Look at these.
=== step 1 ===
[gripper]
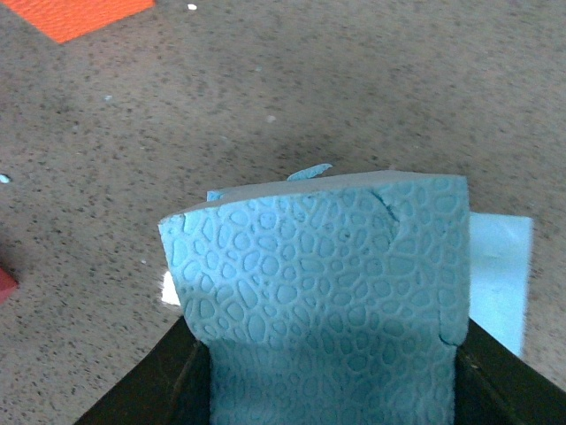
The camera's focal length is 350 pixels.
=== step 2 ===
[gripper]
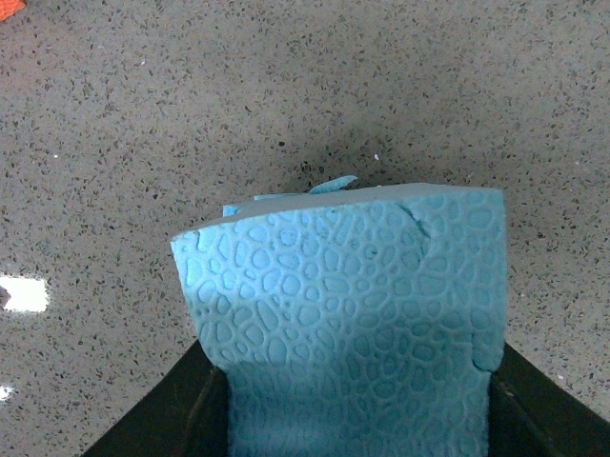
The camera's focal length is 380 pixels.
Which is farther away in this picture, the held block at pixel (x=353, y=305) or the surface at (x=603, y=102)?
the surface at (x=603, y=102)
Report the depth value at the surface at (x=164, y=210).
20 centimeters
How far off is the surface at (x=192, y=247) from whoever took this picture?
7 centimeters
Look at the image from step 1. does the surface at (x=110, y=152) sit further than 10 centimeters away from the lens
yes
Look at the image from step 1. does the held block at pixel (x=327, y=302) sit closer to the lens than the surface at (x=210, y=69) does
yes
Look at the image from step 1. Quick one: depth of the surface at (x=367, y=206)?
7 centimeters
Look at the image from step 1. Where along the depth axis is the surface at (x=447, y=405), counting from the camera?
7 centimeters
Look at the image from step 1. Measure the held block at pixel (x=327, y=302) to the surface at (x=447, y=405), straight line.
3 centimeters
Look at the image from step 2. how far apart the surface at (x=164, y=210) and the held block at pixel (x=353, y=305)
15 centimeters
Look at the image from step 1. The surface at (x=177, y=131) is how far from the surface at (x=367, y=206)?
16 centimeters
